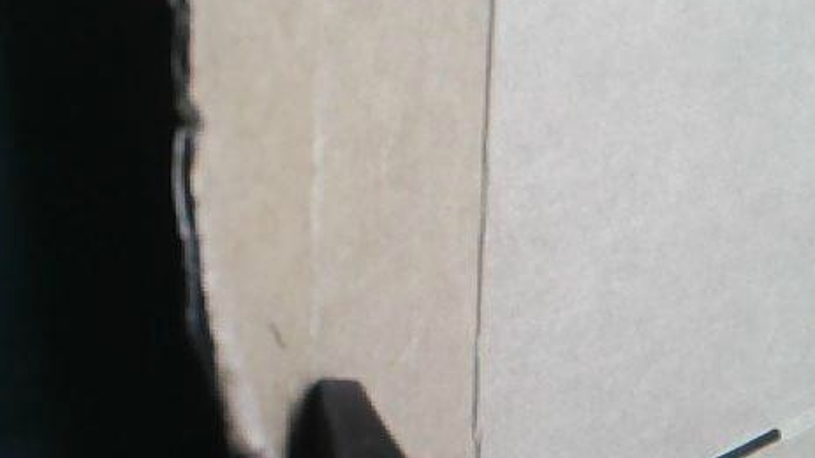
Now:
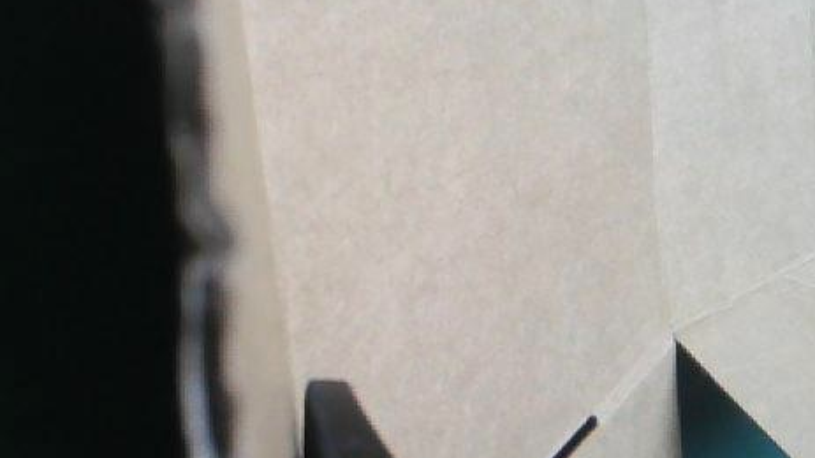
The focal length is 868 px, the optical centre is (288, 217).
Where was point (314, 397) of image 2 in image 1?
on the gripper
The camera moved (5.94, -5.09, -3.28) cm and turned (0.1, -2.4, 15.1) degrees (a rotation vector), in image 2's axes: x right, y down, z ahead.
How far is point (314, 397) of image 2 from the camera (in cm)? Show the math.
Same point in image 1: it moves with the camera, so can't triangulate
Depth ~ 11.1 cm
